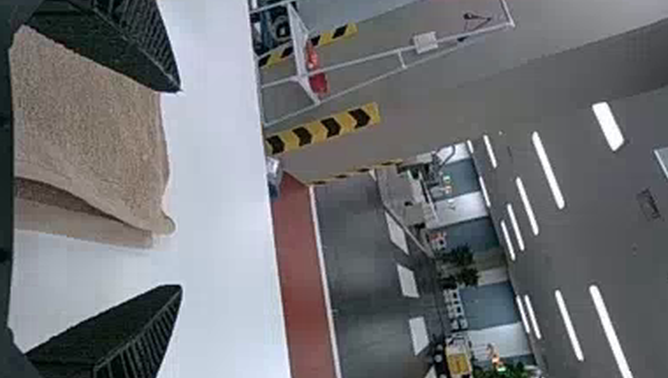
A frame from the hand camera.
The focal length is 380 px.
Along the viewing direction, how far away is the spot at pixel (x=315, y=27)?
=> About 102 inches
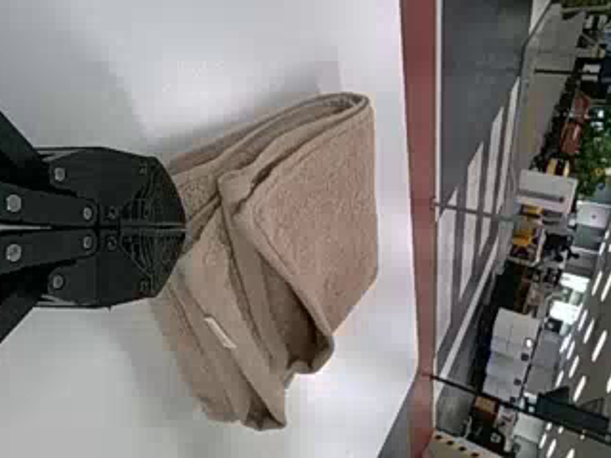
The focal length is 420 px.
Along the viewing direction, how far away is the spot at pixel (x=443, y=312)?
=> About 199 inches
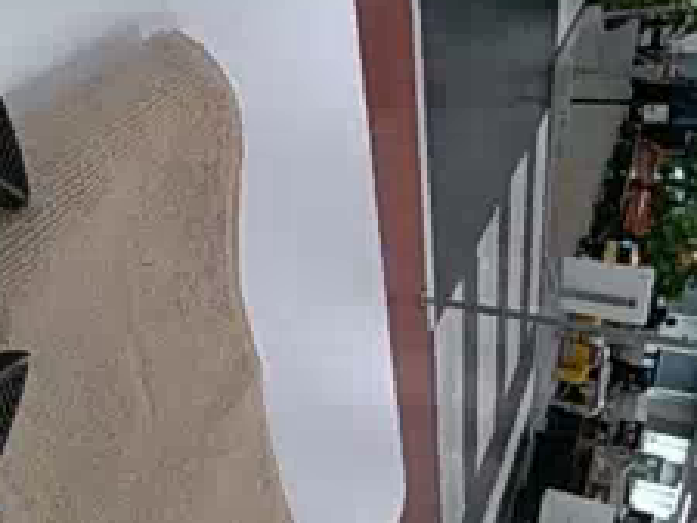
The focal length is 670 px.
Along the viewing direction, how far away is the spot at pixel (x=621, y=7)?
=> About 314 inches
